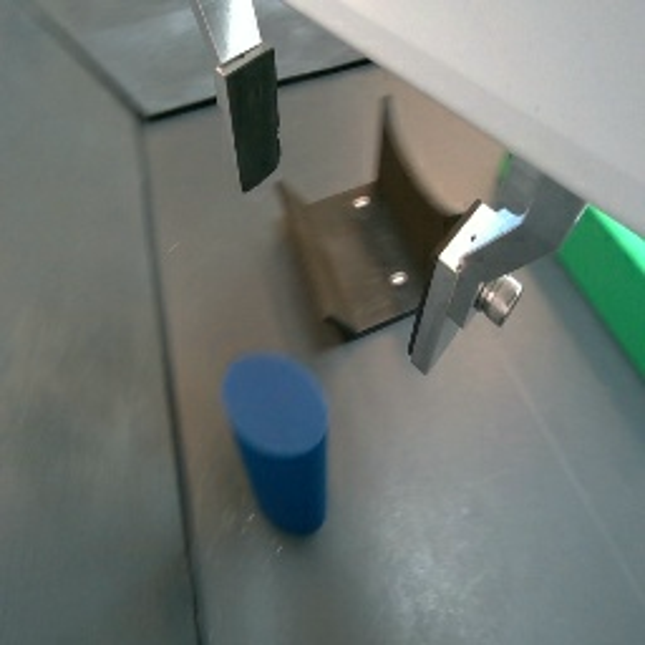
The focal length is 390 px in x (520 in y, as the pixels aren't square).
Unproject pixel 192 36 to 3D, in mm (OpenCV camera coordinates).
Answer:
(-143, -250, 454)

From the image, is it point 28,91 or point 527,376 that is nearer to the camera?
point 527,376

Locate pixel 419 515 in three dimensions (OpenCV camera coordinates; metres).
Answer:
(0.068, 0.094, 0.254)

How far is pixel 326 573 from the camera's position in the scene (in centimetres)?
24.0

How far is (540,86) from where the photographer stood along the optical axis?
6.2 centimetres

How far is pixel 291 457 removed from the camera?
170 mm

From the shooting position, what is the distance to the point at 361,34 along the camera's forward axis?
0.08 metres

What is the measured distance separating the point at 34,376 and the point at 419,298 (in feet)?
0.89

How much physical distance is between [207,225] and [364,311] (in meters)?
0.17

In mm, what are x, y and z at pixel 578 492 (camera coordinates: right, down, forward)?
(173, 84, 256)

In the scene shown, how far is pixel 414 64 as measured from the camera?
0.08m

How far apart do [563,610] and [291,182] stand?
33.7 centimetres

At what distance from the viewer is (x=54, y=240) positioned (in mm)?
285

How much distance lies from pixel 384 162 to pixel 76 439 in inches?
11.42

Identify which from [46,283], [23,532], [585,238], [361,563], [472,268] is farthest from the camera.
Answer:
[585,238]

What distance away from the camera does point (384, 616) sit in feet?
0.75

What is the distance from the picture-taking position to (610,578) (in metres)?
0.23

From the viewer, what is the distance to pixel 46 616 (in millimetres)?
179

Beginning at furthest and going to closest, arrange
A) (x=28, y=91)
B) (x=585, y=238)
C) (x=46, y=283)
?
(x=28, y=91) > (x=585, y=238) > (x=46, y=283)

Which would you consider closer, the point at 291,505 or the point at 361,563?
the point at 291,505

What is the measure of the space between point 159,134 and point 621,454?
1.580 feet

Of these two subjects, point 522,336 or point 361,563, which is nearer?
point 361,563

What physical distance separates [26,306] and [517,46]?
0.928 ft
